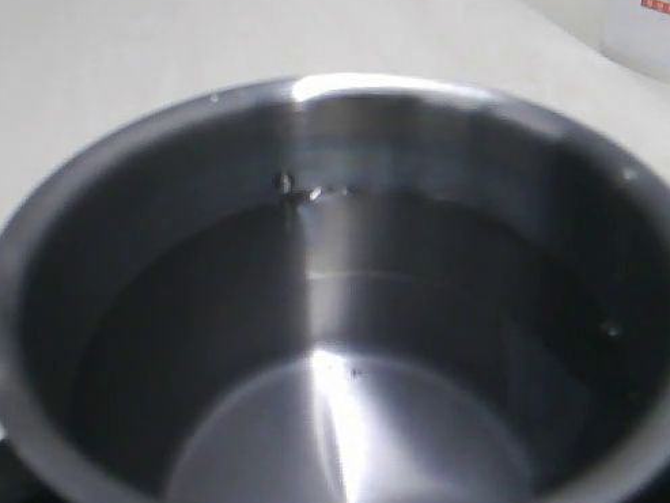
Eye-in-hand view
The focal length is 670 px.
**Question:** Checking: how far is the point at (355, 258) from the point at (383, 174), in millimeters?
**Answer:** 18 millimeters

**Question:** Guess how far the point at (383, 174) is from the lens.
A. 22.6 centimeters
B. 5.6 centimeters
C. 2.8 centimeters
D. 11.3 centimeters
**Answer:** D

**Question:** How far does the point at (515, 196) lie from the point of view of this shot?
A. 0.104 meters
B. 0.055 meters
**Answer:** A

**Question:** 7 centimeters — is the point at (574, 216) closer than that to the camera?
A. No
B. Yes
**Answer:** A

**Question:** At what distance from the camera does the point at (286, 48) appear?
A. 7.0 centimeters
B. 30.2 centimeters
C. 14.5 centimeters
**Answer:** B

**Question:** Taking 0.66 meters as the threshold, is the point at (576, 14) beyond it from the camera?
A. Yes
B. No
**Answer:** B

